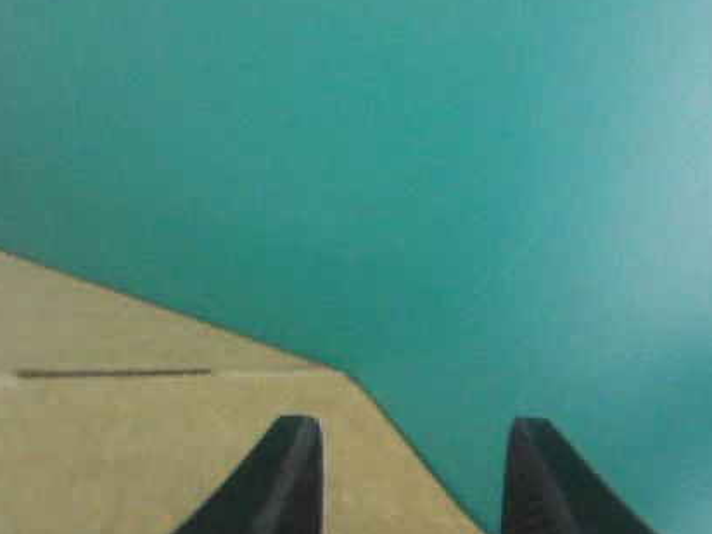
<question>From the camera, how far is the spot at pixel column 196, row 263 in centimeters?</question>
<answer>30.2 centimetres</answer>
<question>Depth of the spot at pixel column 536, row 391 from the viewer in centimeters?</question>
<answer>23.7 centimetres</answer>
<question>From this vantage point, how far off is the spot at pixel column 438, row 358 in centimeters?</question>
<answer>25.3 centimetres</answer>
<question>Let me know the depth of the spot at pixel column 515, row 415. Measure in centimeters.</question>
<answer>24.0 centimetres</answer>
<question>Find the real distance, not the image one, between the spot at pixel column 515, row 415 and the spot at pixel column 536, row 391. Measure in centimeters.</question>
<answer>1.0 centimetres</answer>
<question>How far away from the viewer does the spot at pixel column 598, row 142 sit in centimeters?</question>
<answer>22.9 centimetres</answer>
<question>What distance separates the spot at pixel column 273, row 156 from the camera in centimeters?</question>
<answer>28.7 centimetres</answer>
